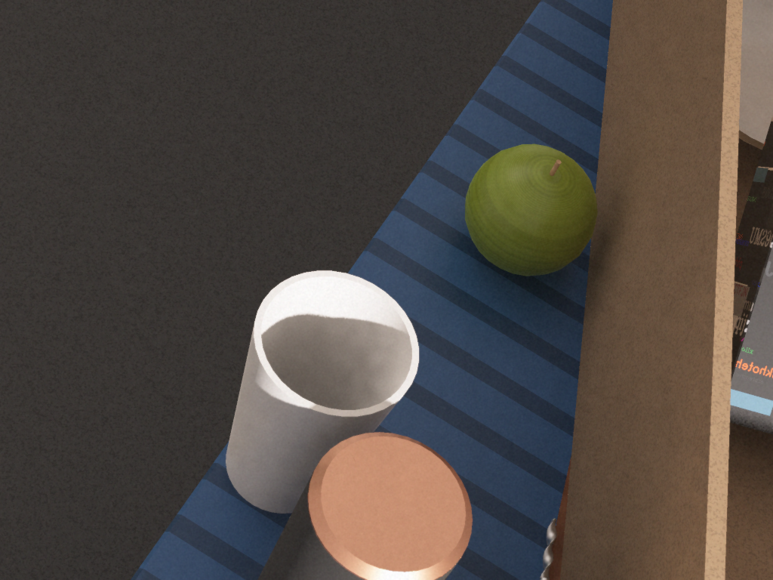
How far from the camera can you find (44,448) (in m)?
1.784

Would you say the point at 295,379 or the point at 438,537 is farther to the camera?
the point at 295,379

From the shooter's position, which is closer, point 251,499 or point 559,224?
point 251,499

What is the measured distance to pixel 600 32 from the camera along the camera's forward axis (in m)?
1.044

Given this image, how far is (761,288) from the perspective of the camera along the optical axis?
33.55 inches

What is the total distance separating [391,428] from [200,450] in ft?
3.270

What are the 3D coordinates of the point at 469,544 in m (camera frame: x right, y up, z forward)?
(0.039, -0.118, 0.834)

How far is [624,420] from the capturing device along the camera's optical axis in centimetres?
80.6

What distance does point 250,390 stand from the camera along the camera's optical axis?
75.1 cm

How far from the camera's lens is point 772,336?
85.5cm

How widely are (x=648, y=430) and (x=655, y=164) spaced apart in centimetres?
16.1

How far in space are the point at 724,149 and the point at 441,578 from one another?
22.9 cm

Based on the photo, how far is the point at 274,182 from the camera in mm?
2045

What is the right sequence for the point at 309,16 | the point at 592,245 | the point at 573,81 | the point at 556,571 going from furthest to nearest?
the point at 309,16
the point at 573,81
the point at 592,245
the point at 556,571

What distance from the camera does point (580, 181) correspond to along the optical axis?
0.897 meters

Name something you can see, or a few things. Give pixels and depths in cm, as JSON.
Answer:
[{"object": "cup", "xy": [324, 364], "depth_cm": 80.3}]

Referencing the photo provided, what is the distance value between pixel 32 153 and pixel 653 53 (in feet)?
3.825

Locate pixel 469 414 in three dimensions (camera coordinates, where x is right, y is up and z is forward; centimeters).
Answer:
(4.0, -6.1, 87.3)
